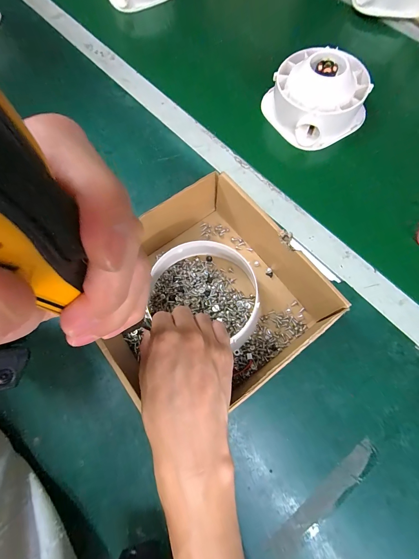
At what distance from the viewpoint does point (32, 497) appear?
0.235 meters

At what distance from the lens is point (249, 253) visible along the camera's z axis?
0.334 meters

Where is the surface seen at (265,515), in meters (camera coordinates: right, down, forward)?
(0.053, 0.224, 0.252)

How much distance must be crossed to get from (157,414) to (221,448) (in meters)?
0.052

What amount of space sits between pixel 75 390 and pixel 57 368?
0.108 feet

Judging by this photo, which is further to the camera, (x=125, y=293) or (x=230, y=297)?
(x=230, y=297)

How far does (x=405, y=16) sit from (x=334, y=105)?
304mm

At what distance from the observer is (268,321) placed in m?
0.305

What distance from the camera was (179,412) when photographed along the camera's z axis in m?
0.182

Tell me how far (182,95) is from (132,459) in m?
0.867

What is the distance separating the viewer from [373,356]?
0.296 m

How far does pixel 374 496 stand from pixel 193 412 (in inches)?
8.52

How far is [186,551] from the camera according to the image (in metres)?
0.166

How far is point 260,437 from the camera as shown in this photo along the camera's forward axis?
27.6 centimetres

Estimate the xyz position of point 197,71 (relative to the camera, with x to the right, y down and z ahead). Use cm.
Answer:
(-3.0, -53.9, 68.8)

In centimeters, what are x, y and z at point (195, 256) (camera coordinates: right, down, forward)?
(-1.8, -2.9, 33.1)

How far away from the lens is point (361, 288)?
0.317 m

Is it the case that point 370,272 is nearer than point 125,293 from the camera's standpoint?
No

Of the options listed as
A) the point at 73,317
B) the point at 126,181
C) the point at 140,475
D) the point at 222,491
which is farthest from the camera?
the point at 126,181

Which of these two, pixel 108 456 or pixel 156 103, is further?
pixel 156 103

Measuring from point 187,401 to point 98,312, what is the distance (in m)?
0.114

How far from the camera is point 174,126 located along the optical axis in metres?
0.410

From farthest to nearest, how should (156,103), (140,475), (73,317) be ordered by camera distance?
(156,103) → (140,475) → (73,317)
